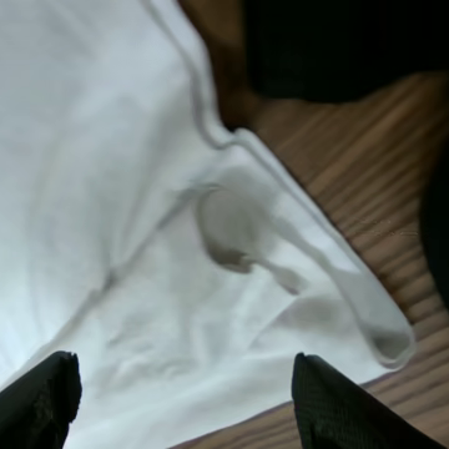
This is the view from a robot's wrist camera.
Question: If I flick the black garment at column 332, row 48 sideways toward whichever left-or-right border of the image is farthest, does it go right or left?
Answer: Left.

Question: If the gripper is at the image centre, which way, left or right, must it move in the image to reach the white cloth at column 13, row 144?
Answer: Left.

